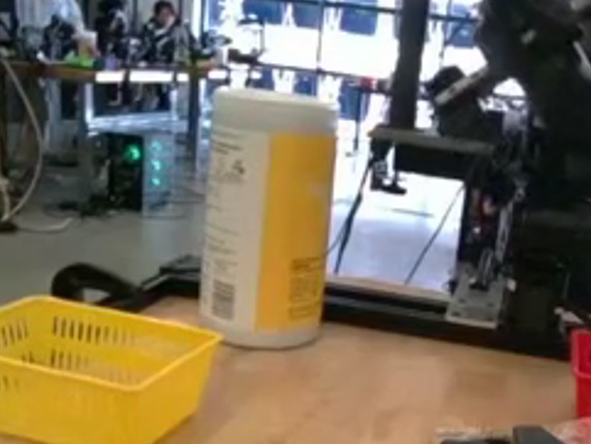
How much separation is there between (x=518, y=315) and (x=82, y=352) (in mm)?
394

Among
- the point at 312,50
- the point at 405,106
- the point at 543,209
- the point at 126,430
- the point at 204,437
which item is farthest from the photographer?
the point at 312,50

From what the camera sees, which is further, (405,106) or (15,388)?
(405,106)

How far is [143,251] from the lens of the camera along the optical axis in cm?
381.7

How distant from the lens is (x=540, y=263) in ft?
2.42

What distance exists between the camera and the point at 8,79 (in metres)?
4.05

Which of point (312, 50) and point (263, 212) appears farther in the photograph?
point (312, 50)

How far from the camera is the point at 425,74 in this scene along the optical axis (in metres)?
1.31

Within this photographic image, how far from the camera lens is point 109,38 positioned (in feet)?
14.22

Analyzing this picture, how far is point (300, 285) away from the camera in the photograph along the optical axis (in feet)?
2.29

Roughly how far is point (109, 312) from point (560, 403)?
0.36 meters

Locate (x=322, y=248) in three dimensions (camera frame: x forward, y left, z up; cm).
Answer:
(71.4, -2.6, -2.5)

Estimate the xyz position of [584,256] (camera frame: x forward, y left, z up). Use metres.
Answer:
(0.718, -0.272, -0.031)

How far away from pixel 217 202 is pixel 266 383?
0.16 meters

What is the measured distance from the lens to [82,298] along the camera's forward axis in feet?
2.53

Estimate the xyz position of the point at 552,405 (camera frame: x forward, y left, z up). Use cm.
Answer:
(61.6, -21.0, -14.9)

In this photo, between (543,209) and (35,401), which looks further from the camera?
(543,209)

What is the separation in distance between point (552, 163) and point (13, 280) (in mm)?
2943

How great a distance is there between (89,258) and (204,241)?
3109mm

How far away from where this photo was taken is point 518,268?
74.3cm

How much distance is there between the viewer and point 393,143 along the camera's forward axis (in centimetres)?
130.0

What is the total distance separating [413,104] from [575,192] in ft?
2.04

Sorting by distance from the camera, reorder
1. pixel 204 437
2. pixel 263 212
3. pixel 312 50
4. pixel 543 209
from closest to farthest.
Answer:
pixel 204 437
pixel 263 212
pixel 543 209
pixel 312 50
